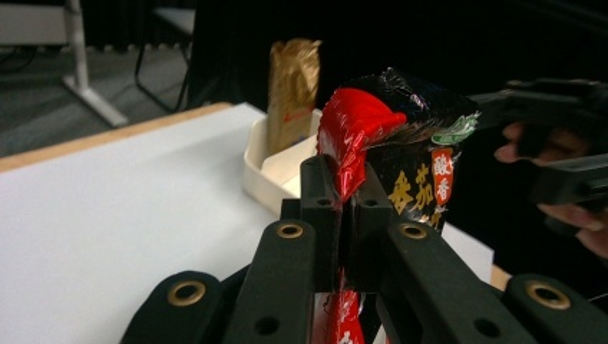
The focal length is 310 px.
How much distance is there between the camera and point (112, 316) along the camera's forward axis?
24.6 centimetres

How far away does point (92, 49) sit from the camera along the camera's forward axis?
6.605ft

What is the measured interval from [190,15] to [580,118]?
1.847 metres

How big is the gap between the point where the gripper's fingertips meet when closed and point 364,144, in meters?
0.029

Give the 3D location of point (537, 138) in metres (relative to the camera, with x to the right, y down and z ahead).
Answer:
(0.179, -0.026, 0.237)

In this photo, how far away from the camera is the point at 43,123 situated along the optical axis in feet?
4.339

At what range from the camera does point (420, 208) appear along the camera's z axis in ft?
0.461

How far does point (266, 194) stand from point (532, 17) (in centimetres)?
70.8

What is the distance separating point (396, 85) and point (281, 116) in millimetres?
270

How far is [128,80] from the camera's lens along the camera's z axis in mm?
1827

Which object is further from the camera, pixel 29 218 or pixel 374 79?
pixel 29 218

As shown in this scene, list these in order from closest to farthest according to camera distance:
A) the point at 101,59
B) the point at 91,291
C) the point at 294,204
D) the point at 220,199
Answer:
1. the point at 294,204
2. the point at 91,291
3. the point at 220,199
4. the point at 101,59

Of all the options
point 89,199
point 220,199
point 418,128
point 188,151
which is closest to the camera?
point 418,128

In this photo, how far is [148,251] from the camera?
11.83 inches

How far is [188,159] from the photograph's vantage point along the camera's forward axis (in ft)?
1.400

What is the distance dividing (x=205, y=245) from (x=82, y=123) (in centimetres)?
143.6

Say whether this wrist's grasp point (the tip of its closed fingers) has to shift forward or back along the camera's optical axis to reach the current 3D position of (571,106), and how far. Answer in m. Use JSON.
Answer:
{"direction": "forward", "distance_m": 0.096}

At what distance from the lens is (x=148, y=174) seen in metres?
0.383

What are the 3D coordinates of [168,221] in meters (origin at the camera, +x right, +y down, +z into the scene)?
(-0.147, 0.053, 0.335)

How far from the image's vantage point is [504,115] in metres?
0.224

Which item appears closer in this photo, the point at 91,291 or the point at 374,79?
the point at 374,79

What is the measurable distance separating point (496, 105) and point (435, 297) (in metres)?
0.214

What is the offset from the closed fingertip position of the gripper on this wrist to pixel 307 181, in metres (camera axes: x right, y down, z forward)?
(-0.009, -0.005, -0.023)

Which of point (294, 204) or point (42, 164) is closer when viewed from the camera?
point (294, 204)

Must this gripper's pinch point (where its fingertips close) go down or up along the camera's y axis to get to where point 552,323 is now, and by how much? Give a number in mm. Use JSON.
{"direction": "down", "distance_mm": 17}

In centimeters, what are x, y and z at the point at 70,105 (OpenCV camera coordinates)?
(-112.5, -32.4, 148.9)

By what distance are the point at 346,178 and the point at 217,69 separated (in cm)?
138.9
